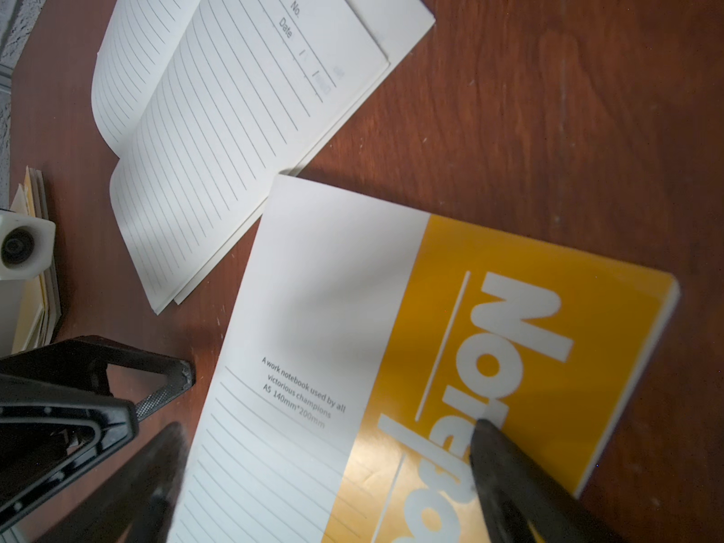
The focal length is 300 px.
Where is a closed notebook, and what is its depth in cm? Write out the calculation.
Position in the image: (335, 290)
Edges: (219, 356), (600, 454)
Span in the image = sqrt((600 - 219)**2 + (454 - 356)**2) = 393 px
Actual span ~ 15.9 cm
Depth = focal length * actual span / span in the image = 300 * 15.9 / 393 = 12.1 cm
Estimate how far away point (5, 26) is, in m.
0.504
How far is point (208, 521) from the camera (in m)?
0.172
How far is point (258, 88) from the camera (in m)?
0.153
